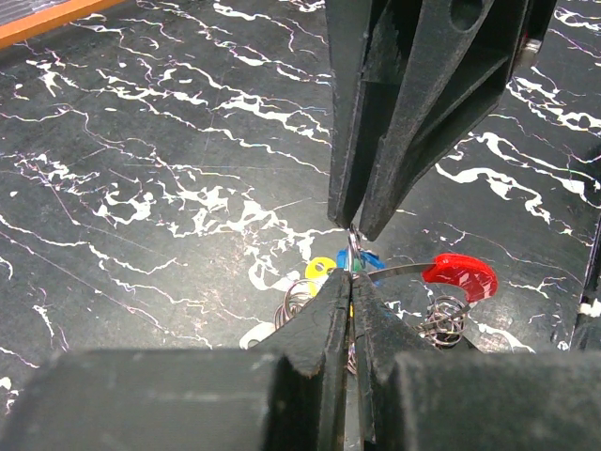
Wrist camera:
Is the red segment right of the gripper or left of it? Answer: Horizontally, the red segment is offset from the gripper to the right.
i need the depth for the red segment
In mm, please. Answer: The red segment is at a depth of 170 mm.
